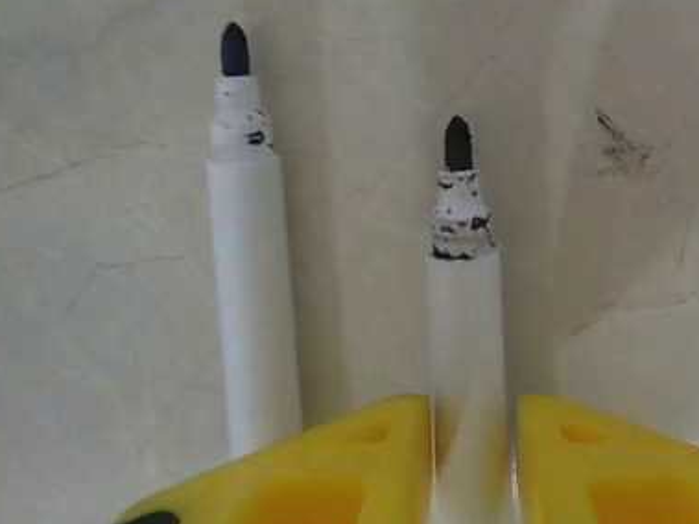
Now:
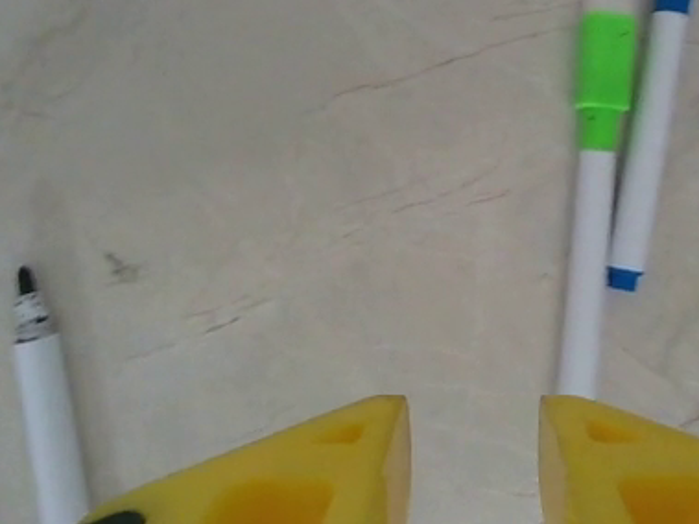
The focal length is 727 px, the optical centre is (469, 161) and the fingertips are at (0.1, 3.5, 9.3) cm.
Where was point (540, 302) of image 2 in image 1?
out of view
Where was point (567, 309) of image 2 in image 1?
out of view
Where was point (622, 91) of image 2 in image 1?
out of view
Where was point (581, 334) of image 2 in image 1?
out of view
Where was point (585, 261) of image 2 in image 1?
out of view
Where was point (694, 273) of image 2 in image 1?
out of view
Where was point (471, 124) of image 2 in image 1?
out of view
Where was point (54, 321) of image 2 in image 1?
[495, 226]
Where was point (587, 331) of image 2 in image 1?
out of view
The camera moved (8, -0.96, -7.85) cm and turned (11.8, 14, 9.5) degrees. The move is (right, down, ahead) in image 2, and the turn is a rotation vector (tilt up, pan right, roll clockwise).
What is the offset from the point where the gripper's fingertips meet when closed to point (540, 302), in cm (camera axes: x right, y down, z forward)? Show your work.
Same point in image 1: out of view, so can't triangulate
Estimated depth ≈ 18.7 cm
Right of the camera = (x - centre x) × depth / focal length = (540 - 469) × 18.7 / 727 = 1.8 cm
Down from the camera = (y - centre y) × depth / focal length = (302 - 161) × 18.7 / 727 = 3.6 cm
Offset = (right, down, depth) - fingertips = (1.8, 3.6, 18.7) - (0.1, 3.5, 9.3) = (1.7, 0.1, 9.4) cm
Would the fingertips close on that exact spot? no
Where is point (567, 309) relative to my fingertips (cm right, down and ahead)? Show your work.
Same point in image 1: out of view, so can't triangulate
Estimated depth ≈ 18.3 cm
Right of the camera = (x - centre x) × depth / focal length = (567 - 469) × 18.3 / 727 = 2.5 cm
Down from the camera = (y - centre y) × depth / focal length = (309 - 161) × 18.3 / 727 = 3.7 cm
Offset = (right, down, depth) - fingertips = (2.5, 3.7, 18.3) - (0.1, 3.5, 9.3) = (2.4, 0.2, 9.0) cm
Would the fingertips close on that exact spot? no
